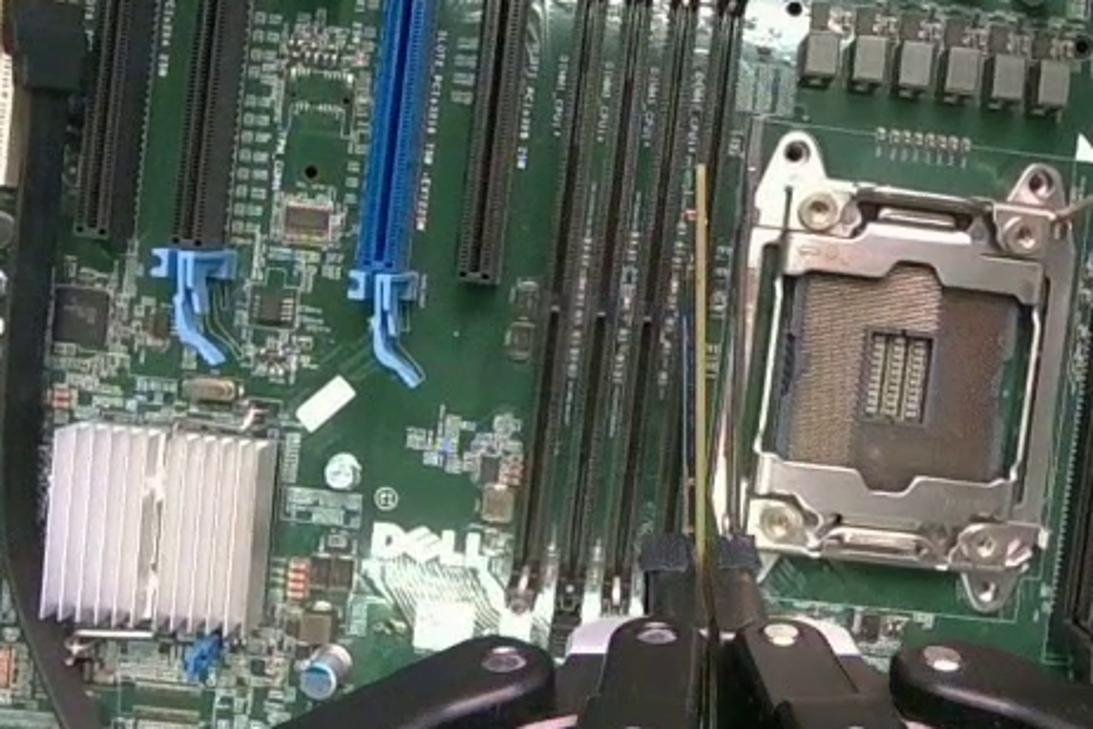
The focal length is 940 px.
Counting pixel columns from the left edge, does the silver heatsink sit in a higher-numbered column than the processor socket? No.
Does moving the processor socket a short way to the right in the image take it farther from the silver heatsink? Yes.
